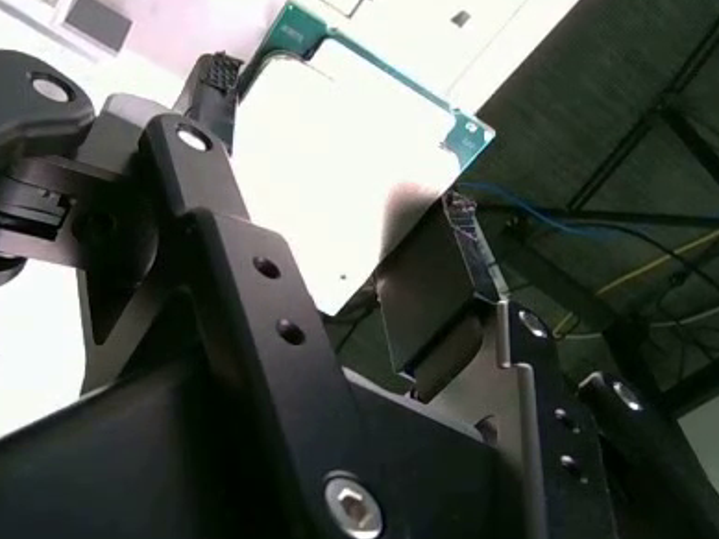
Prompt: Could you estimate how far the point at (239, 394) is from the camera?
Response: The camera sees the point at (239, 394) at a depth of 76 mm.

Prompt: What depth would a depth sensor at the camera report for the point at (437, 176)?
Response: The camera sees the point at (437, 176) at a depth of 162 mm.

Prompt: Check which of the point at (233, 65) and the point at (671, 82) is farther from the camera.
Response: For the point at (233, 65) versus the point at (671, 82), the deeper object is the point at (671, 82).

